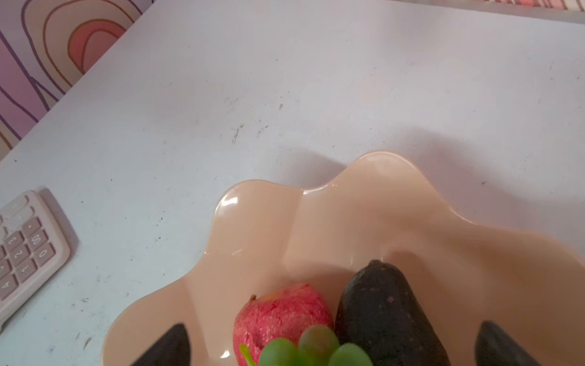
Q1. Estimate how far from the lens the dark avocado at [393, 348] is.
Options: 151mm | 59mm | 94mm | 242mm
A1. 151mm

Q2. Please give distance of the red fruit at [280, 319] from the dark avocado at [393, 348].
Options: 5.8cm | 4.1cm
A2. 5.8cm

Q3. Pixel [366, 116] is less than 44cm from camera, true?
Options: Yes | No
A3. Yes

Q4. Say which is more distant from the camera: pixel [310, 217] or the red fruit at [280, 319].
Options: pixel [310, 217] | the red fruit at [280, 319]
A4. pixel [310, 217]

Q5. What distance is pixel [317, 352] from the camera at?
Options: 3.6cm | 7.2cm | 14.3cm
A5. 14.3cm

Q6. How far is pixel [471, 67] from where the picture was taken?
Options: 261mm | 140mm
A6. 261mm

